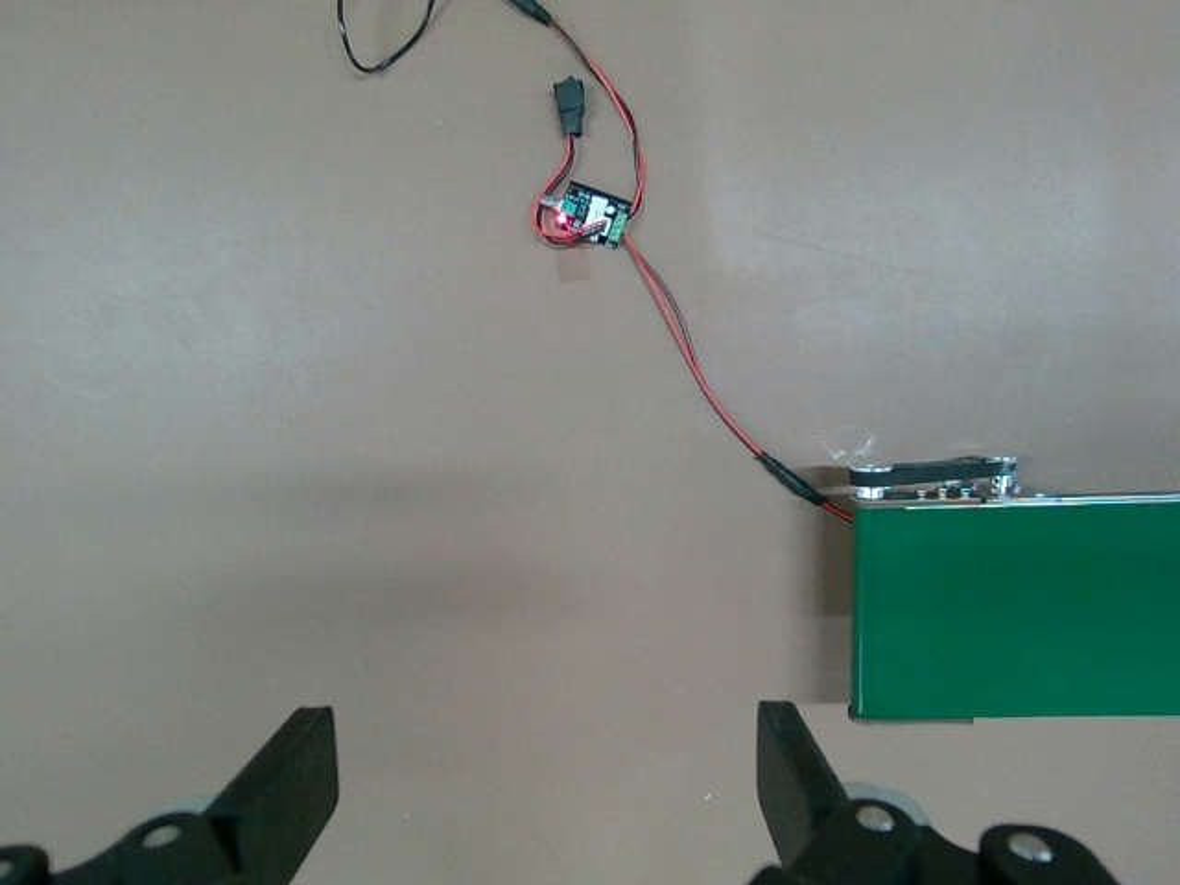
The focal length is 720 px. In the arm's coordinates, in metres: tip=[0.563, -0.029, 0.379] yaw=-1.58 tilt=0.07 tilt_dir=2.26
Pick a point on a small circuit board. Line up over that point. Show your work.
Small circuit board: at (590, 211)
Spot straight below the gripper: (611, 462)
Gap right in the image ≈ -0.012 m
Gap up in the image ≈ 0.186 m
Image right, in the arm's axes = (cos(yaw), sin(yaw)) = (cos(-1.58), sin(-1.58)) = (-0.009, -1.000)
Image up, in the arm's axes = (-sin(yaw), cos(yaw)) = (1.000, -0.009)
Move = gap right × image right + gap up × image up = -0.012 × (-0.009, -1.000) + 0.186 × (1.000, -0.009) = (0.186, 0.010) m
Goal = tip + move = (0.563, -0.029) + (0.186, 0.010) = (0.749, -0.019) m
Distance to move = √(0.186² + 0.010²) = 0.186 m
Lined up already (within 0.02 m)? 0.186 ≥ 0.02, so no
